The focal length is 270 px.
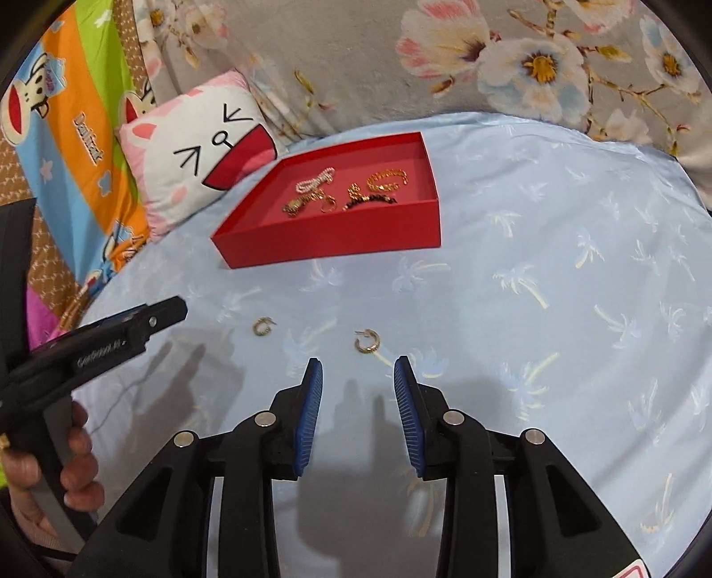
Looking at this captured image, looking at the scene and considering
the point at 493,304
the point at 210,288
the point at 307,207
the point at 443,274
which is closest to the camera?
the point at 493,304

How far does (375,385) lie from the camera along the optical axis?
0.559 ft

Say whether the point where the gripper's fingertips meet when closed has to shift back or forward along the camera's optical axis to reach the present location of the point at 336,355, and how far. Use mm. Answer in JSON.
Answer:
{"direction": "forward", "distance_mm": 64}

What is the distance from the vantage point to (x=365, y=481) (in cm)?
12.9

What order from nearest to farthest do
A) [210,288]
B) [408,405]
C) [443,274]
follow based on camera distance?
[408,405]
[443,274]
[210,288]

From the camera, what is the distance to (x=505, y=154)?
32.9cm

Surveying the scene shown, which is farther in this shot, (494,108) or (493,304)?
(494,108)

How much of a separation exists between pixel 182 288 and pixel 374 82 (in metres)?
0.50

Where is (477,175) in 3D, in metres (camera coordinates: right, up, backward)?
(0.161, 0.166, -0.319)

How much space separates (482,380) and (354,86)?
22.44 inches

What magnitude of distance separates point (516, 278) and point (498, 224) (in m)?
0.08

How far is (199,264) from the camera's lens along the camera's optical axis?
33.7 cm

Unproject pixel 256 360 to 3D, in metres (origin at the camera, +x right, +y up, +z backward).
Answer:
(-0.081, -0.049, -0.205)

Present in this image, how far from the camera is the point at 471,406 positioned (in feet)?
0.47

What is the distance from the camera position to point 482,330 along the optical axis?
0.18 metres

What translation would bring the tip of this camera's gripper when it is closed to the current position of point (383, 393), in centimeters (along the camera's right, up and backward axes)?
(1.5, -2.3, -3.6)

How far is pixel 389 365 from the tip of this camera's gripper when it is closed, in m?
0.05

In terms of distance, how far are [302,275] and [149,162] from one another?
494 mm

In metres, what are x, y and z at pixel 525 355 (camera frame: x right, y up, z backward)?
(0.110, -0.037, -0.154)

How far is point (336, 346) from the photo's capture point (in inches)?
7.79

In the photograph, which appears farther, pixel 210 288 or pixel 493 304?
pixel 210 288

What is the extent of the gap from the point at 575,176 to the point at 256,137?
1.979 ft

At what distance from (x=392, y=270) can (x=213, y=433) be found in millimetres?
198

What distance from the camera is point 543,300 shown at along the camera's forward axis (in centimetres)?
17.8

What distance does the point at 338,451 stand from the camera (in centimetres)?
14.5

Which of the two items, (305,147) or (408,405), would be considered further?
(305,147)

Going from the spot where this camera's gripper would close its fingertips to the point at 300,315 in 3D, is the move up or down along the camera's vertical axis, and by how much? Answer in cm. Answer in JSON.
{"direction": "up", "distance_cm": 2.3}
